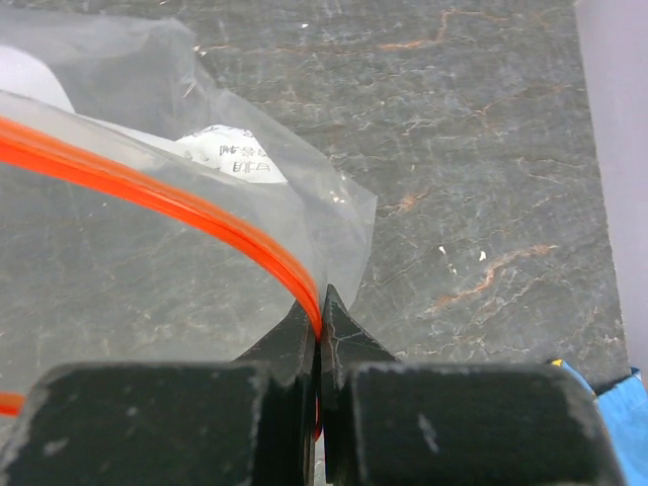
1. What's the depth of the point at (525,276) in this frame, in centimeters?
41.0 cm
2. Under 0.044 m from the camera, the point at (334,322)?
No
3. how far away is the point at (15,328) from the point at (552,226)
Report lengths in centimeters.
49.9 cm
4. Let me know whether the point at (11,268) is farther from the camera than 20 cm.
Yes
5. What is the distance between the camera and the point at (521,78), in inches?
18.3 in
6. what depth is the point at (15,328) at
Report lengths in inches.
10.5 in
